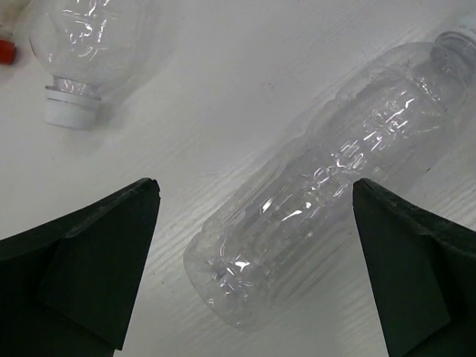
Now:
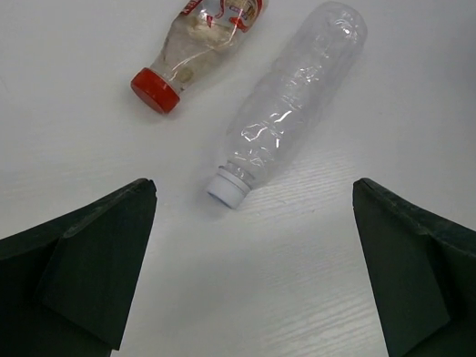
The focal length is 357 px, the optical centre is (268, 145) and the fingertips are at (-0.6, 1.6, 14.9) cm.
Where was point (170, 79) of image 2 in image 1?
out of view
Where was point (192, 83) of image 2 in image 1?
[7, 13]
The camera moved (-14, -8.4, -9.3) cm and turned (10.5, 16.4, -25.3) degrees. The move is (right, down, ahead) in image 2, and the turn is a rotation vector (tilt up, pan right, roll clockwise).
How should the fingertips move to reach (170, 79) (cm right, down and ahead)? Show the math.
Same point in image 1: out of view, so can't triangulate
Depth by eye ≈ 29.4 cm
Right of the camera = (x − centre x) × depth ÷ focal length = (170 − 268) × 29.4 ÷ 357 = -8.1 cm
Down from the camera = (y − centre y) × depth ÷ focal length = (79 − 145) × 29.4 ÷ 357 = -5.4 cm
From the fingertips = (right, down, depth) − fingertips = (-8.1, -5.4, 29.4) − (-0.6, 1.6, 14.9) = (-7.5, -7.0, 14.5) cm
Is that point where the fingertips would close? no
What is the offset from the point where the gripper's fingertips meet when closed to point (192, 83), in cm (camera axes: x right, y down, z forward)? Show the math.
Same point in image 1: (7, 13)
Lens distortion: small
Corrected for the turn = (7, 13) rotated by (-10.5, -16.4, 25.3) degrees = (-63, -79)
Parallax in x = -63 − 192 = -255 px
Pixels from centre = -63 − 268 = -331 px
Depth = (focal length × move right − pixels from centre × move ahead) ÷ parallax = (357 × (-14) − (-331) × (-9.3)) ÷ (-255) = (-4998 − 3078.3) ÷ (-255) = -8076.3 ÷ (-255) = 31.7 cm
Right of the camera = (x − centre x) × depth ÷ focal length = (192 − 268) × 31.7 ÷ 357 = -6.7 cm
Down from the camera = (y − centre y) × depth ÷ focal length = (83 − 145) × 31.7 ÷ 357 = -5.5 cm
From the fingertips = (right, down, depth) − fingertips = (-6.7, -5.5, 31.7) − (-0.6, 1.6, 14.9) = (-6.1, -7.1, 16.8) cm
Is that point where the fingertips would close? no
